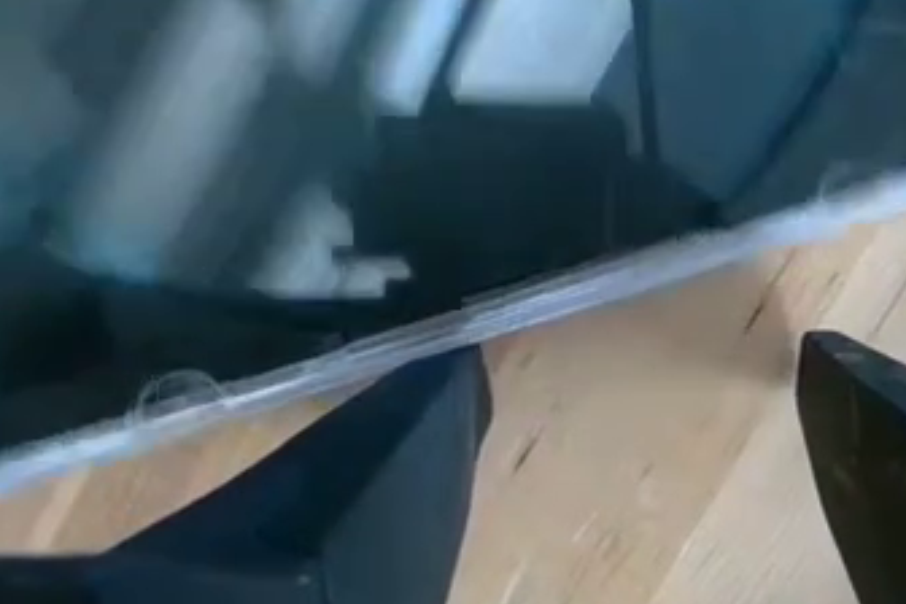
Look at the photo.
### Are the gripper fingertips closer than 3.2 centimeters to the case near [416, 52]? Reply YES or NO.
NO.

